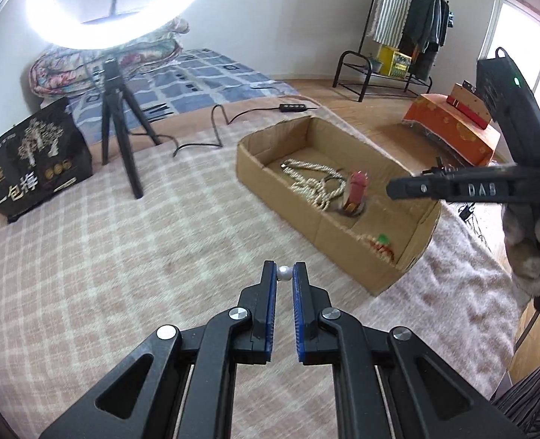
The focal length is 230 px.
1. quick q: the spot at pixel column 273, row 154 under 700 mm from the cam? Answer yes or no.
yes
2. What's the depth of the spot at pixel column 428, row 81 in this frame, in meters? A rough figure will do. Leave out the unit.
1.95
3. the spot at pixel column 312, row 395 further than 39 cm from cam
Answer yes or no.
no
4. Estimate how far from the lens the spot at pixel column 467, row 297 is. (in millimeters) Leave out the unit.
230
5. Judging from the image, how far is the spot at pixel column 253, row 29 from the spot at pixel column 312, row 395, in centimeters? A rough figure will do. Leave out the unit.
181
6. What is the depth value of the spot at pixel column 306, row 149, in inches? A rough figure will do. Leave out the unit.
15
